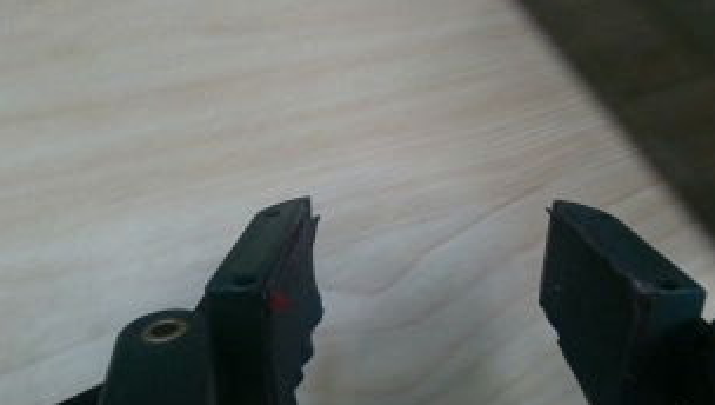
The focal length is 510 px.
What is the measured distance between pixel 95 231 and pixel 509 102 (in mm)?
126

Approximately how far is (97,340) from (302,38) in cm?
11.2

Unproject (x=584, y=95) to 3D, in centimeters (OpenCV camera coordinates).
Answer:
(7.4, -3.5, 16.3)

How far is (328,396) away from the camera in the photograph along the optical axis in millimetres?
113

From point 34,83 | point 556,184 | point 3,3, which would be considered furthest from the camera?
point 3,3

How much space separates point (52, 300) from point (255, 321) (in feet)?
0.269

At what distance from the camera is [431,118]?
0.157m

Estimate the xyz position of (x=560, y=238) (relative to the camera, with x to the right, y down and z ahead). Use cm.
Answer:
(3.7, 0.7, 9.1)

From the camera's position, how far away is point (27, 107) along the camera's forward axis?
159 mm

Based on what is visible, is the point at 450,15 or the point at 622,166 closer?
the point at 622,166

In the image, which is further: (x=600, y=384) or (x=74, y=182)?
(x=74, y=182)

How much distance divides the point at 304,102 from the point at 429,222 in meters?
0.056

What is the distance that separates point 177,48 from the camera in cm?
17.4

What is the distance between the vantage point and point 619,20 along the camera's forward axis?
0.143 metres

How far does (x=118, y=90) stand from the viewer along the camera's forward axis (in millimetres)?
163

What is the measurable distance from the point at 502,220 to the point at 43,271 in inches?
4.67

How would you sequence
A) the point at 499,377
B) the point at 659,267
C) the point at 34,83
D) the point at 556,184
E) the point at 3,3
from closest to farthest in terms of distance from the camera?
the point at 659,267 → the point at 499,377 → the point at 556,184 → the point at 34,83 → the point at 3,3

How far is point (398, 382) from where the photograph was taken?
0.114 metres

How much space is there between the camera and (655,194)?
0.464 feet

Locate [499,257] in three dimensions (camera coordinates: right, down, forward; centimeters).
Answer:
(3.7, 1.5, 13.1)

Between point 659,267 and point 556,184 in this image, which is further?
point 556,184

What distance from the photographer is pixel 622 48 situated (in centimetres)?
14.4

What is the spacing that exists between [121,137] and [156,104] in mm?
15
